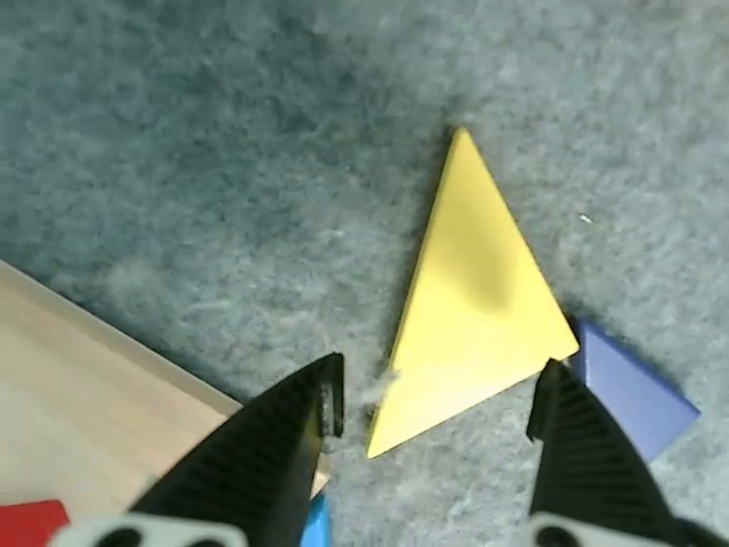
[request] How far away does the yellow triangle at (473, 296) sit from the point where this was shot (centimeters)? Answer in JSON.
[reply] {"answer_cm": 14.0}
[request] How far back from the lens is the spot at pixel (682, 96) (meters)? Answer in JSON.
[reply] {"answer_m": 0.133}
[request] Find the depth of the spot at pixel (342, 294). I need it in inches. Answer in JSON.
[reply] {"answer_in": 5.8}
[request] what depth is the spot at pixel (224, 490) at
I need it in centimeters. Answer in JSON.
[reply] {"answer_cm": 8.2}
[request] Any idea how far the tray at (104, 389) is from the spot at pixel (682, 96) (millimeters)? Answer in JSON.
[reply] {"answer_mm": 180}
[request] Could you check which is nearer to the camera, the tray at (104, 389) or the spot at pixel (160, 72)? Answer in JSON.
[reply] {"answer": "spot at pixel (160, 72)"}
